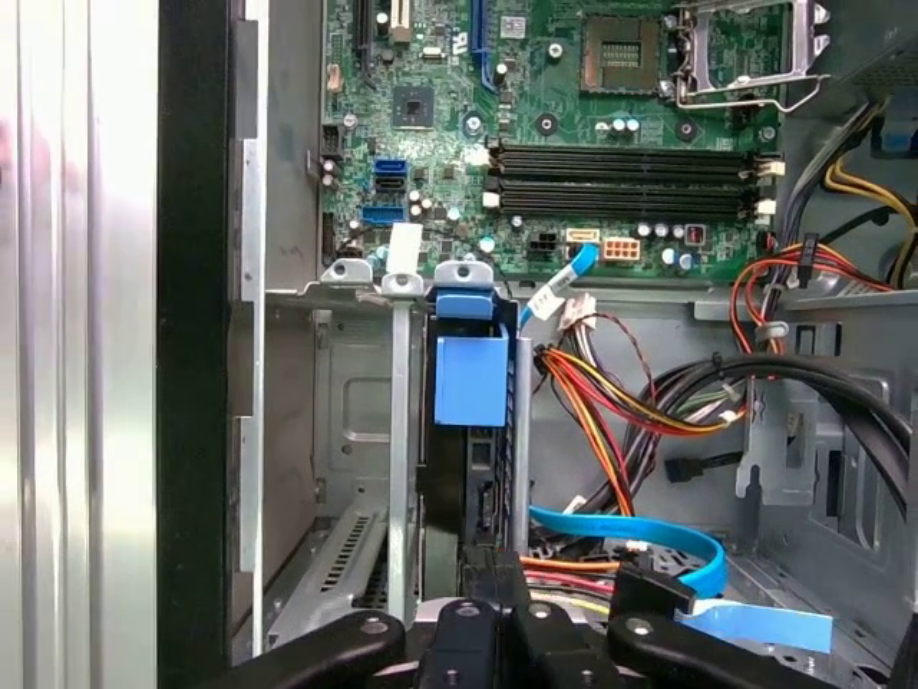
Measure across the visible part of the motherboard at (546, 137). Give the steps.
Real size ≈ 24.8 cm
Opposite edges: (322, 135), (779, 141)
Apparent size = √((779 - 322)² + (141 - 135)²) = 457 px
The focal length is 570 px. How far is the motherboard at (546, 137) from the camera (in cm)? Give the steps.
Distance from the camera = focal length · real size / apparent size = 570 · 24.8 / 457 = 30.9 cm
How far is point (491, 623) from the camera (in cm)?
10.9
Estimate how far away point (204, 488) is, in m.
0.154
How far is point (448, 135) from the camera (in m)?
0.306
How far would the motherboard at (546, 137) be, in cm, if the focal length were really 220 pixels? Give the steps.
Distance from the camera = focal length · real size / apparent size = 220 · 24.8 / 457 = 11.9 cm
